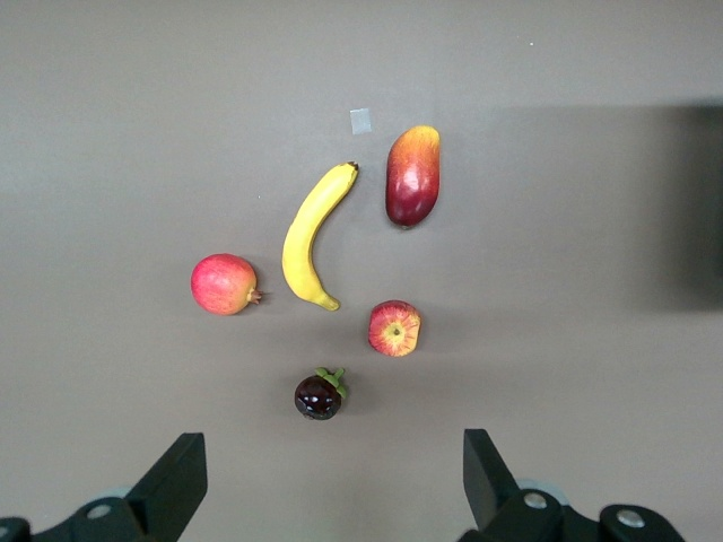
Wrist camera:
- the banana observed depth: 0.531 m.
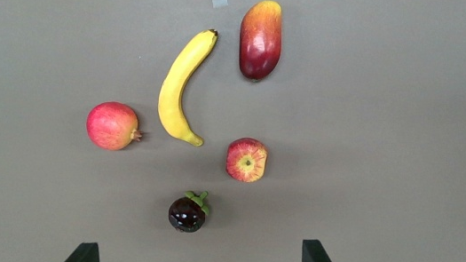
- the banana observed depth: 0.531 m.
